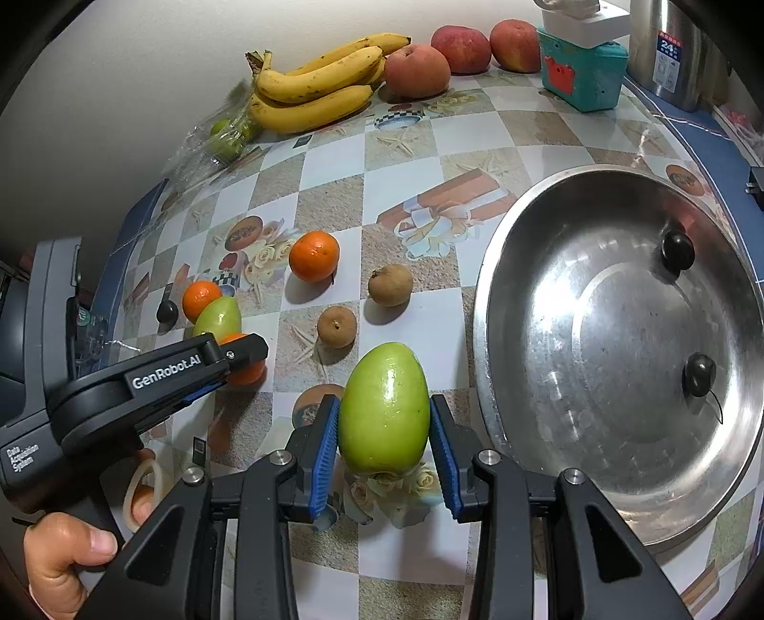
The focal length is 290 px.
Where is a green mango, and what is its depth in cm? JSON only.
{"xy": [383, 429], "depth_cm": 9.6}
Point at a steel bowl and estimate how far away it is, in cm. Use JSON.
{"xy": [590, 321], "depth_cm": 14.1}
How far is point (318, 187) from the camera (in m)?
0.24
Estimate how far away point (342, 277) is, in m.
0.20
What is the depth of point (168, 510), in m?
0.05
